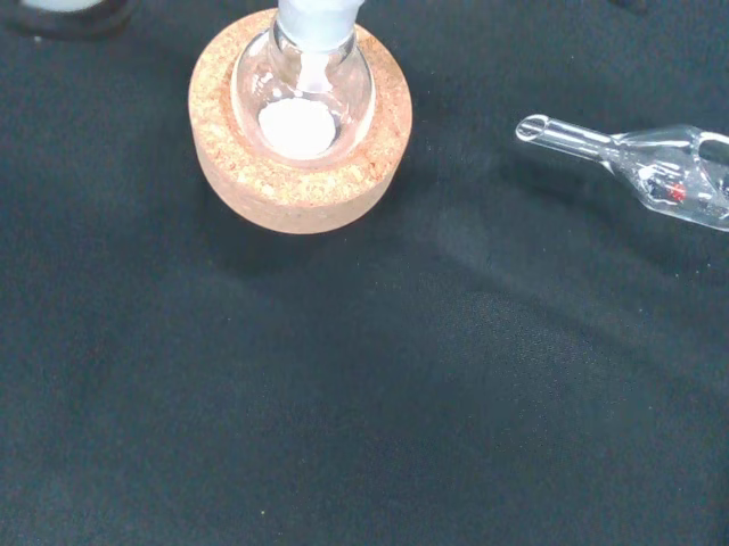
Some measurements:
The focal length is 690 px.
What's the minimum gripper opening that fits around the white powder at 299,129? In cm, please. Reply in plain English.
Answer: Roughly 2.3 cm.
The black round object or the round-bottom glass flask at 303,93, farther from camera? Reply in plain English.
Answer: Farther: the black round object
